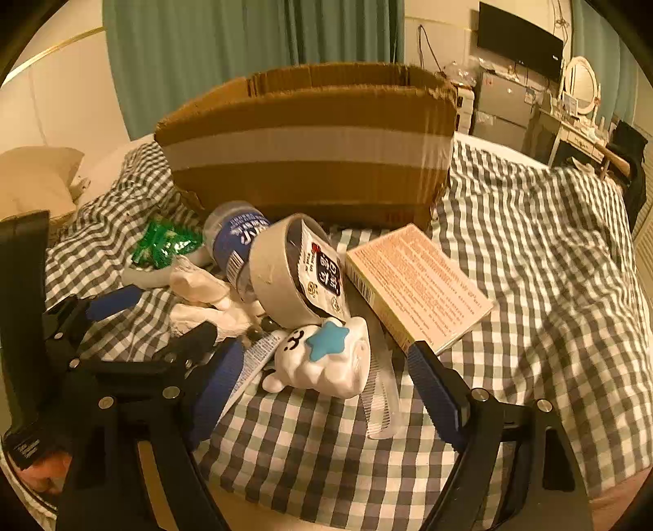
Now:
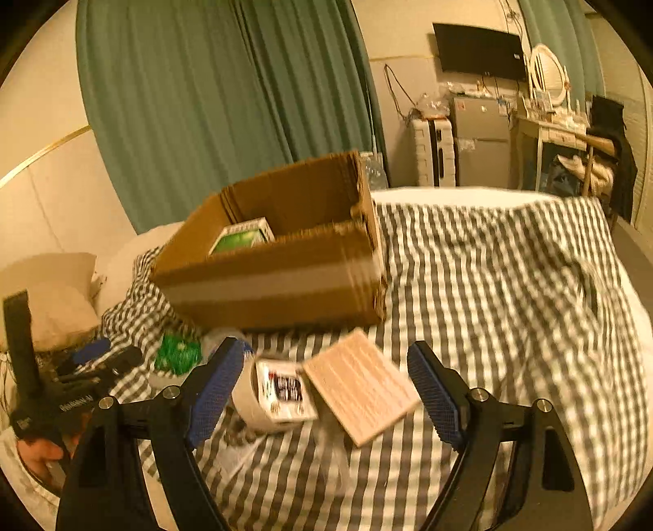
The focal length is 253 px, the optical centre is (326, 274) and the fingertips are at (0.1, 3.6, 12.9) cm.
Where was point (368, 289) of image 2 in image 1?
[435, 177]
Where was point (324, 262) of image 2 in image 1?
[400, 127]
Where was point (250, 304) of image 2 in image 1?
[282, 172]
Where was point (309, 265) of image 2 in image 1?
[384, 125]
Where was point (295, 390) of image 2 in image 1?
[334, 279]
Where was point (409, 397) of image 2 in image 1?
[482, 307]
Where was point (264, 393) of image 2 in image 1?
[304, 265]
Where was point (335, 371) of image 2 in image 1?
[390, 263]
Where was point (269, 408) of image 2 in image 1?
[307, 286]
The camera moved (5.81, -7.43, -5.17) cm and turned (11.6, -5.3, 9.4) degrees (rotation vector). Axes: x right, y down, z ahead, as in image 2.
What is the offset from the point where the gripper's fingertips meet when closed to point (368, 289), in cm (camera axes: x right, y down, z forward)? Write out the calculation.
Match in image 1: (435, 177)
Lens distortion: too large to triangulate
Estimated depth ~ 24.9 cm
Right of the camera = (x - centre x) * depth / focal length = (368 - 326) * 24.9 / 253 = 4.1 cm
Down from the camera = (y - centre y) * depth / focal length = (289 - 274) * 24.9 / 253 = 1.5 cm
From the fingertips = (right, down, depth) - fingertips = (4.1, 1.5, 24.9) - (0.1, 3.6, 12.9) = (4.0, -2.1, 12.0) cm
Between the fingers? no
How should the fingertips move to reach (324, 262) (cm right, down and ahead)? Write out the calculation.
Match in image 1: (400, 127)
Lens distortion: too large to triangulate
Estimated depth ~ 22.6 cm
Right of the camera = (x - centre x) * depth / focal length = (324 - 326) * 22.6 / 253 = -0.2 cm
Down from the camera = (y - centre y) * depth / focal length = (262 - 274) * 22.6 / 253 = -1.1 cm
From the fingertips = (right, down, depth) - fingertips = (-0.2, -1.1, 22.6) - (0.1, 3.6, 12.9) = (-0.3, -4.7, 9.7) cm
Between the fingers? no
